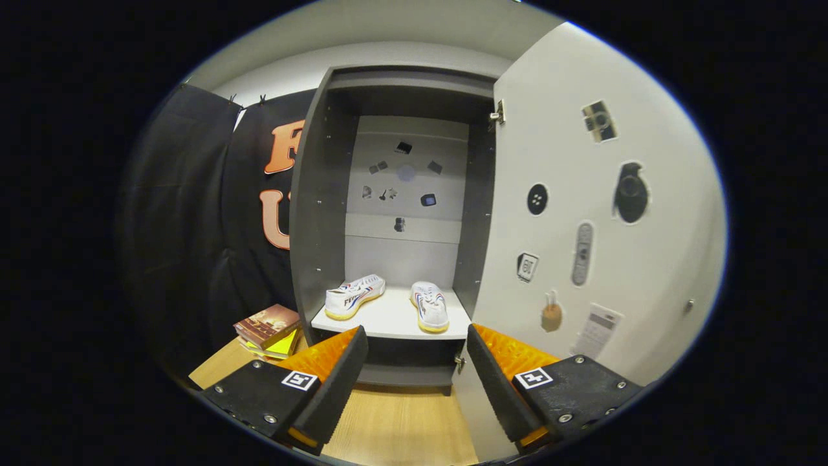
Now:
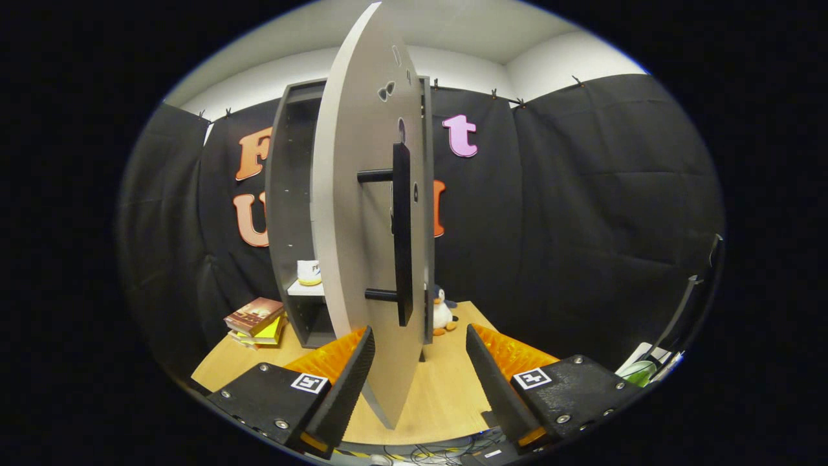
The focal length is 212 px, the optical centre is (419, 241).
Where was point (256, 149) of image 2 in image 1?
[289, 141]
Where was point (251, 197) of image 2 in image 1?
[279, 193]
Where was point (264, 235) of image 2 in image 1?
[287, 238]
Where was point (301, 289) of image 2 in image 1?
[327, 323]
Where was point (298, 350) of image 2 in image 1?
hidden
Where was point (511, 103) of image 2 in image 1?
hidden
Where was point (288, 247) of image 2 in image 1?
[315, 271]
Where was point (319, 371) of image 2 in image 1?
on the gripper
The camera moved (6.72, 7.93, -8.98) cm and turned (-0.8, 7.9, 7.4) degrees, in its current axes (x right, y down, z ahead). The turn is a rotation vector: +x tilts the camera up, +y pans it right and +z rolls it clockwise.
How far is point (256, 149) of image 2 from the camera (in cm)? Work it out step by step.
In image 1: (289, 141)
Lens distortion: too large to triangulate
Estimated depth ~ 70.0 cm
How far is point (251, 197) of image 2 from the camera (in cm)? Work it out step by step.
In image 1: (279, 193)
Lens distortion: too large to triangulate
Estimated depth ~ 73.6 cm
